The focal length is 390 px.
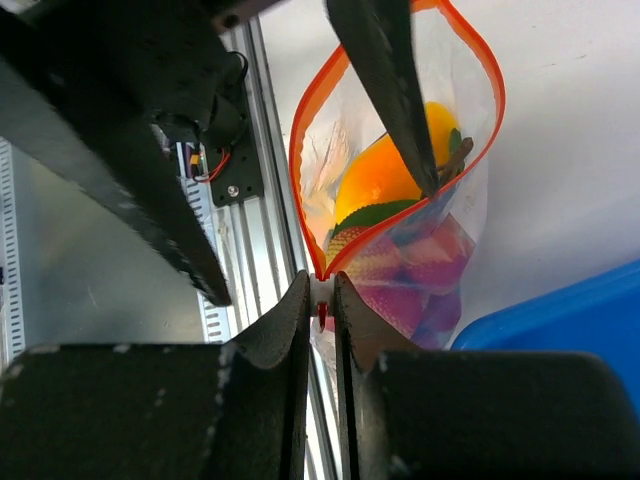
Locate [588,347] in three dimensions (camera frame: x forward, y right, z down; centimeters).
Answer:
(35.4, 24.1, 9.6)

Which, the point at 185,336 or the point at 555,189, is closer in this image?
the point at 555,189

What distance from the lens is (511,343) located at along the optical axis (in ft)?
1.227

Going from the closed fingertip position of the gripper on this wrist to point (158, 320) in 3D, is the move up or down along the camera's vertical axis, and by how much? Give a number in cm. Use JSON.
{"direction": "down", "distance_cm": 8.7}

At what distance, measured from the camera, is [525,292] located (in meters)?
0.377

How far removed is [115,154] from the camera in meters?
0.114

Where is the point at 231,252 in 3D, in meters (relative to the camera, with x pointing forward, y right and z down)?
(0.491, -0.117, 0.012)

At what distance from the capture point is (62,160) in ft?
0.346

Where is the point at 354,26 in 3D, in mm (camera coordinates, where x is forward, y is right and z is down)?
(109, 8, -61)

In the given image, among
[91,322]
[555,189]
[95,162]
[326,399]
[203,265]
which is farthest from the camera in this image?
[91,322]

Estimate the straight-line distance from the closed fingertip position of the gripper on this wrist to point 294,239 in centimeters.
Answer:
32.1

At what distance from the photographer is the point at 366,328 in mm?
92

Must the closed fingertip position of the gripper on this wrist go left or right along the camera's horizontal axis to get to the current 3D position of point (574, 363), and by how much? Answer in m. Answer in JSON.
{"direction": "right", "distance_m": 0.023}

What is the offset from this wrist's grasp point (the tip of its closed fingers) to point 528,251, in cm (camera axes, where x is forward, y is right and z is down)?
(22.9, 20.0, -0.9)

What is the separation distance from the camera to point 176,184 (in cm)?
14.9

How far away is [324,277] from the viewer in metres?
0.152

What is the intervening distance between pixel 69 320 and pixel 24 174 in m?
0.267

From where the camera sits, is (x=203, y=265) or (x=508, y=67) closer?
(x=203, y=265)

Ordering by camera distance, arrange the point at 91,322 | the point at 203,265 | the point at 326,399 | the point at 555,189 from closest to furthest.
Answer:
1. the point at 203,265
2. the point at 555,189
3. the point at 326,399
4. the point at 91,322

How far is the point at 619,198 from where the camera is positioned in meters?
0.356

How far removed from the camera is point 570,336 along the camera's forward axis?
35.9 centimetres

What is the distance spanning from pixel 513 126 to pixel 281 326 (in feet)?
1.266

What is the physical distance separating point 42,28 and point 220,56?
57 mm

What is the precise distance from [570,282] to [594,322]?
0.040m

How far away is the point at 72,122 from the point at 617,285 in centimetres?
31.5

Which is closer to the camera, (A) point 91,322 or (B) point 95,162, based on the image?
(B) point 95,162

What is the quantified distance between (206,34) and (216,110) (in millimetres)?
330
